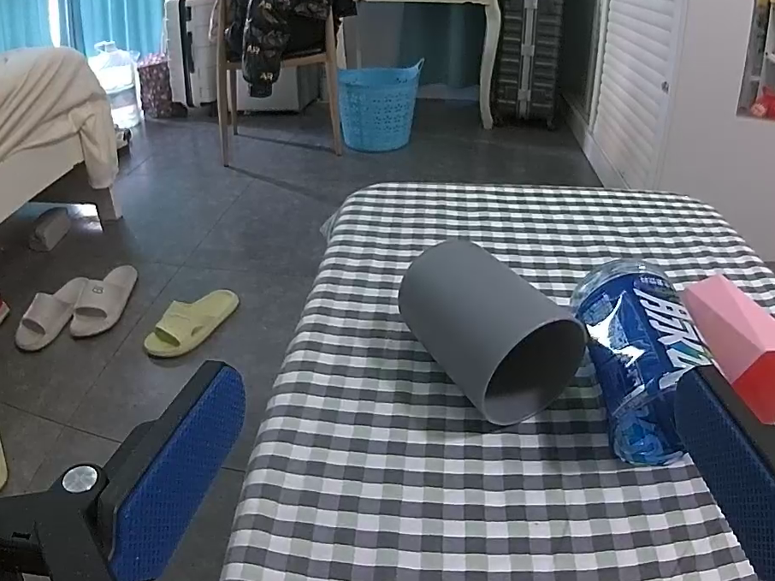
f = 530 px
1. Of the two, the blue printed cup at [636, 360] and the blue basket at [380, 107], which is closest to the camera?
The blue printed cup.
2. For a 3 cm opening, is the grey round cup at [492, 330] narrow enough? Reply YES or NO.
NO.
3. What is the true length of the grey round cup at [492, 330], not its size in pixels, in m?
~0.116 m.
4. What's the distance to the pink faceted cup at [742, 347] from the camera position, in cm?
~25.3 cm.
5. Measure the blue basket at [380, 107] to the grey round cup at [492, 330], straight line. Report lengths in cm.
~180.9 cm.
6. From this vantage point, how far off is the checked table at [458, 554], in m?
~0.204 m.
